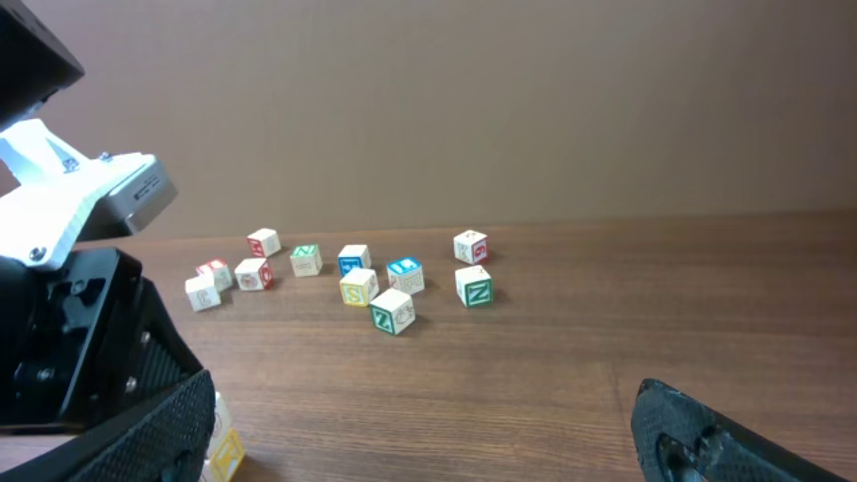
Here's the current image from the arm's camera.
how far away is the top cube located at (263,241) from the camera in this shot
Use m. About 0.608 meters.
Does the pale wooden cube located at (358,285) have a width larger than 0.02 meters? Yes.
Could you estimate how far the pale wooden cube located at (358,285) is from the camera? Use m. About 0.464 meters.
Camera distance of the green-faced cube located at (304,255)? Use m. About 0.542 meters.
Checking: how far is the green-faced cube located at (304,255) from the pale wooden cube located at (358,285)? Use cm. About 11.5 centimeters.
